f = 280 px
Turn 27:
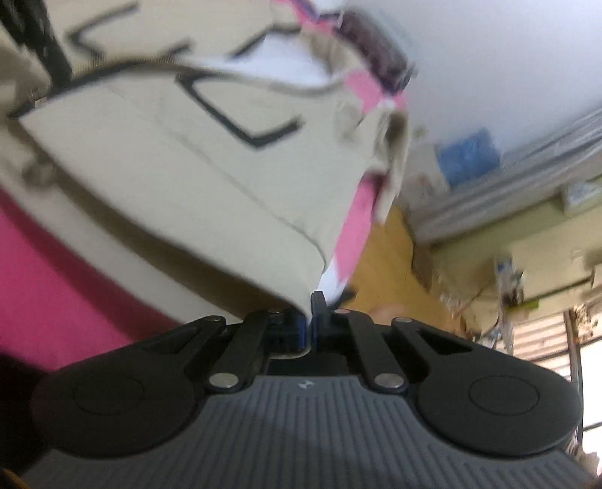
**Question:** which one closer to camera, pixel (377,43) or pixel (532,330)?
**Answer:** pixel (377,43)

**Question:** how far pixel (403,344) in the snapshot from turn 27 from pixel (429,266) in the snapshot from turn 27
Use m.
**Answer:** 1.77

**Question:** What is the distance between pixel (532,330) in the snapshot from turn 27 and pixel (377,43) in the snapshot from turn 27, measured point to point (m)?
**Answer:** 2.56

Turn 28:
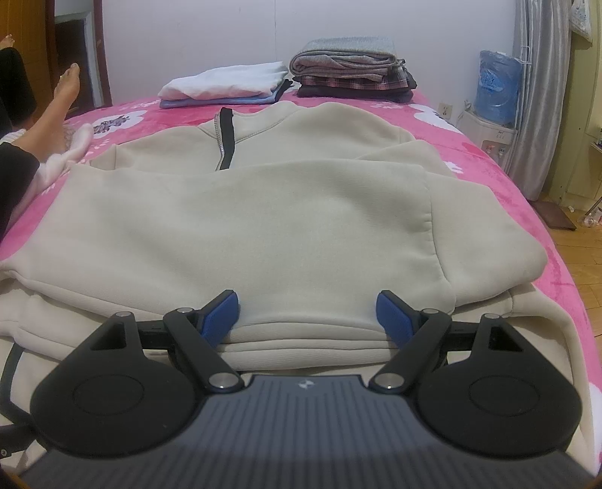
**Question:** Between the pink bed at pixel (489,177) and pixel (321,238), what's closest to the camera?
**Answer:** pixel (321,238)

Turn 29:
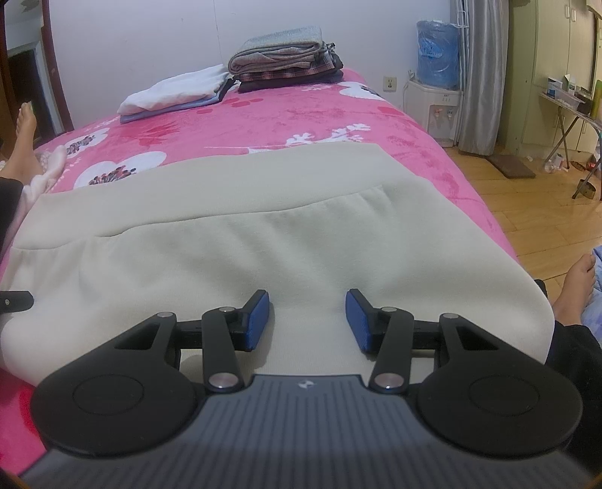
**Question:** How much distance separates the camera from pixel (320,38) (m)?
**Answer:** 0.58

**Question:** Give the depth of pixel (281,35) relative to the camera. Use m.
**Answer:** 0.64

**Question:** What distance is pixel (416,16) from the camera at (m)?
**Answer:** 1.14

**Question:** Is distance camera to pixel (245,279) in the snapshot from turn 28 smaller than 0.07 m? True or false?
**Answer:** false

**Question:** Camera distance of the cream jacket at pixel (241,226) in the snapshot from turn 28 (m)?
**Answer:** 0.19

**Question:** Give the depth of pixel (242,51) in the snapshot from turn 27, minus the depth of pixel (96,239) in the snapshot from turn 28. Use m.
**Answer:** 0.14

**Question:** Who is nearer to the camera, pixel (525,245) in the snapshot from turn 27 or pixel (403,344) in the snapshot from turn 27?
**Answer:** pixel (403,344) in the snapshot from turn 27

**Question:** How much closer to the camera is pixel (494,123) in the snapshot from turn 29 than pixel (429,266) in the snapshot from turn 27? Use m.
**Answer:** 0.47

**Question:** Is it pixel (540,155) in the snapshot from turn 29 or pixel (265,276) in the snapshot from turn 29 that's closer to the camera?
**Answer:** pixel (265,276) in the snapshot from turn 29

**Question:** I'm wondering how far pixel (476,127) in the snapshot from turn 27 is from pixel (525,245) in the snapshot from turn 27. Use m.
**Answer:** 0.80

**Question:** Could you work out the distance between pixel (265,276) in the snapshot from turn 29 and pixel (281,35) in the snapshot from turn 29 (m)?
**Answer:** 0.75

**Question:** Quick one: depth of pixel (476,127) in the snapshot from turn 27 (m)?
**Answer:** 1.40

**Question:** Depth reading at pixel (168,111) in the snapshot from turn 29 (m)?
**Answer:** 0.60

